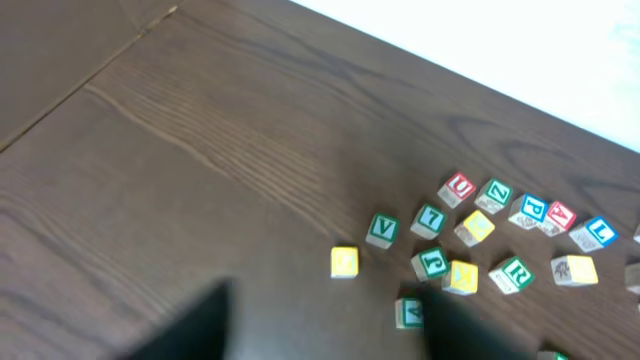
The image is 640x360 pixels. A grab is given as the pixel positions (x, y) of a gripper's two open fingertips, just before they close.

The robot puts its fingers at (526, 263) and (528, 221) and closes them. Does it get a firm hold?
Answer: No

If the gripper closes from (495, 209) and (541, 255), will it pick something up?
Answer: No

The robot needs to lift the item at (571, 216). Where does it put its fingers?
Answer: [[511, 195], [557, 241]]

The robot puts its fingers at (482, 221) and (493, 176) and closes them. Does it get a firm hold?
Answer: Yes

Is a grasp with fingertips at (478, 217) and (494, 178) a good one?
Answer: Yes

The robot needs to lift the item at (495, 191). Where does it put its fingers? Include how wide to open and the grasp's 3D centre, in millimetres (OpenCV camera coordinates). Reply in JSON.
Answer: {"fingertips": [[482, 172], [496, 227]], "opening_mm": 79, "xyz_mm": [226, 25, 438]}

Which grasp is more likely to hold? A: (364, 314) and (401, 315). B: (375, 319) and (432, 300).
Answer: B

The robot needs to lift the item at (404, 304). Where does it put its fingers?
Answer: [[387, 313], [424, 315]]

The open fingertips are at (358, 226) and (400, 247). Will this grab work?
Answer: Yes

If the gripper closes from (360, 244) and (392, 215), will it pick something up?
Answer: Yes

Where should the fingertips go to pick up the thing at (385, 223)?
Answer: [[360, 225], [400, 240]]

